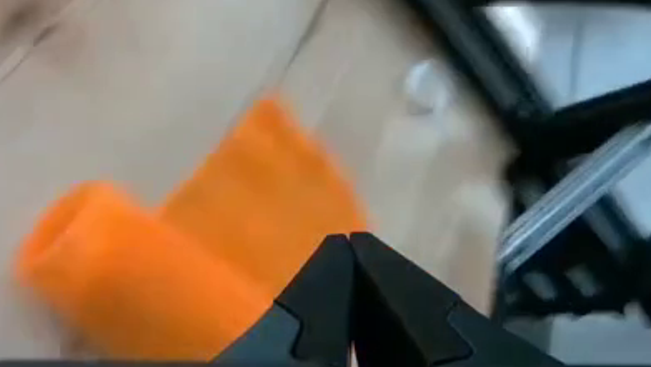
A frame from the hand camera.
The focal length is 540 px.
Q: Which of point (541, 137) and point (230, 40) is at the front, depth-wise?
A: Point (230, 40) is closest.
Q: Of point (298, 196) and point (230, 324), which one is farther from the camera?
A: Farther: point (298, 196)
Q: depth from camera for point (232, 30)
In inches, please.
A: Its depth is about 10.5 inches.
Q: Less than 20 inches between the lens and point (360, 19)? Answer yes or no.
A: yes
Q: Distance from camera to point (332, 139): does it exceed 5.9 inches? Answer yes or no.
A: yes
